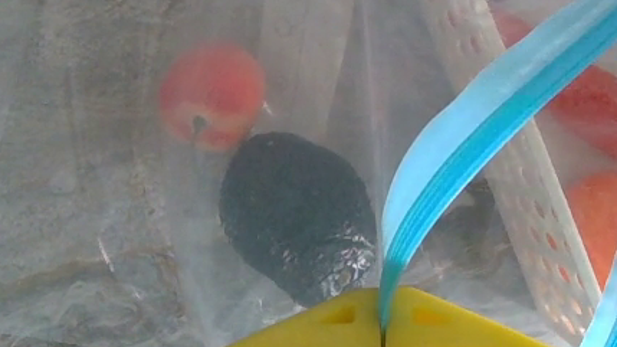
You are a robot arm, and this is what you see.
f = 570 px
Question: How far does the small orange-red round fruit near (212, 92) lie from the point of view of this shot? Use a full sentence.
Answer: The estimated depth of the small orange-red round fruit near (212, 92) from the camera is 26.1 cm.

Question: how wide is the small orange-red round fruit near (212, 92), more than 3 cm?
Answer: yes

